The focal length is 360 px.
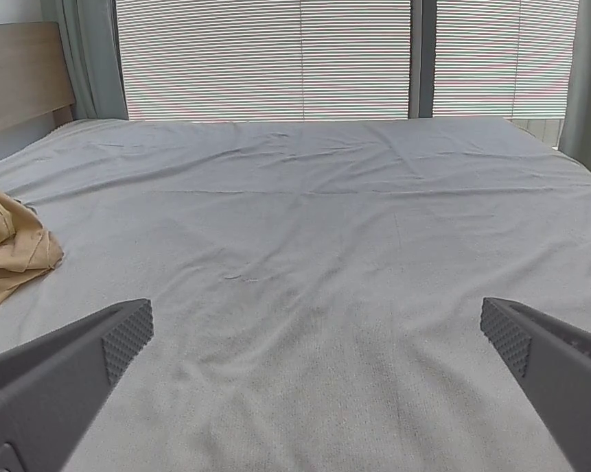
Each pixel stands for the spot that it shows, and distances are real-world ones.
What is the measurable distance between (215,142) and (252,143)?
138 mm

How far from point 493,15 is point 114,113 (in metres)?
1.76

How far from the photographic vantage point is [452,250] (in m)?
0.62

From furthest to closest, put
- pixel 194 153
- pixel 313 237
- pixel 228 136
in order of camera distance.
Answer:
pixel 228 136
pixel 194 153
pixel 313 237

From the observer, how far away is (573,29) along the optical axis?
1120mm

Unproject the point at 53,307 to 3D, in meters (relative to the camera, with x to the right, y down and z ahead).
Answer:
(-0.385, 0.135, 0.532)

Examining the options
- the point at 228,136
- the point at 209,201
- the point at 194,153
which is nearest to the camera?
the point at 209,201

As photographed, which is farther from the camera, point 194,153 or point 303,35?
point 303,35

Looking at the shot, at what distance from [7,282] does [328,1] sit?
1.45 m

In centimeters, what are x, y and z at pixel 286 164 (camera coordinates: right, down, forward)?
(-2.6, -19.8, 99.6)

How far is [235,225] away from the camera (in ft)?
2.40

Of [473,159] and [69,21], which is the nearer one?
[473,159]

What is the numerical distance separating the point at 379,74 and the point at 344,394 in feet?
4.53

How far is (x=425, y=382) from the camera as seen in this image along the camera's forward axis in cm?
40.4

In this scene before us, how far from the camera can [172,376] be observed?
0.44 m

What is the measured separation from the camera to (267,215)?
2.508 feet

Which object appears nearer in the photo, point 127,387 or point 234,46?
point 127,387

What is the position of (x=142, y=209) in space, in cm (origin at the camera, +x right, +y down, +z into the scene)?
(-35.0, -4.8, 79.2)

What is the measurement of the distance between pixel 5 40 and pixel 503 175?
177.9cm

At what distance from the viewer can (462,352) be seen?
0.43 m

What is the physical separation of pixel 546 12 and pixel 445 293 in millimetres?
1440

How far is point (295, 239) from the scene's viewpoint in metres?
0.68

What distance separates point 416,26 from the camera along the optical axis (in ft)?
4.07
